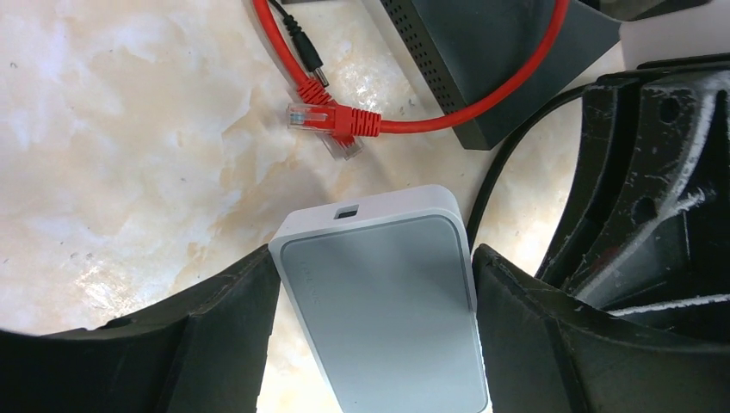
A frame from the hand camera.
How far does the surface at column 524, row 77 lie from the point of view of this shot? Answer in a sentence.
I'd say 19.1 centimeters.

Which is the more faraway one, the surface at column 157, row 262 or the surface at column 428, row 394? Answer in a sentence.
That would be the surface at column 157, row 262.

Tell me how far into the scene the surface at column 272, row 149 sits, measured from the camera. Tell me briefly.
About 18.4 centimeters from the camera.

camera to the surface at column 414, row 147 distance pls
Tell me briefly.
Close to 21.1 centimeters.

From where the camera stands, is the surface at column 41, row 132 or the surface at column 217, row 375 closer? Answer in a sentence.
The surface at column 217, row 375 is the nearer one.

